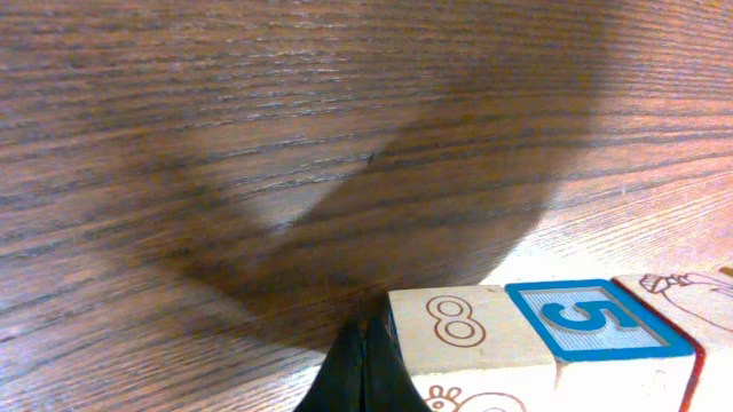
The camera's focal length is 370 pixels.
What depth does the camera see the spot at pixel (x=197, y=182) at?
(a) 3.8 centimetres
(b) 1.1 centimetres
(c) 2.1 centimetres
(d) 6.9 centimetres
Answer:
(d) 6.9 centimetres
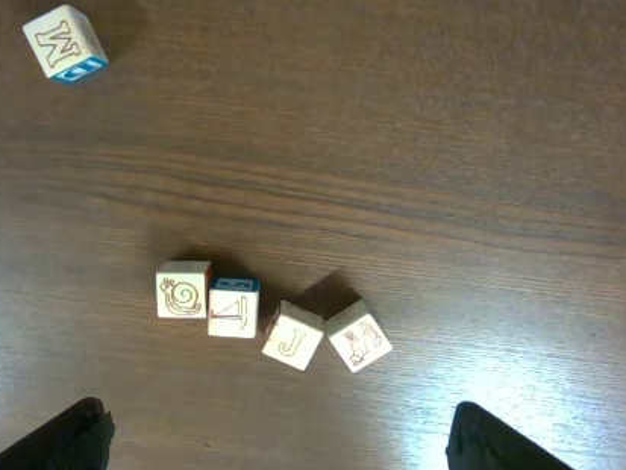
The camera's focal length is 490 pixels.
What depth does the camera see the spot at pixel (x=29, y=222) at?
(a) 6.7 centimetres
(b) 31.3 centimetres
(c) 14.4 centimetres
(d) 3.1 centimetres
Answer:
(b) 31.3 centimetres
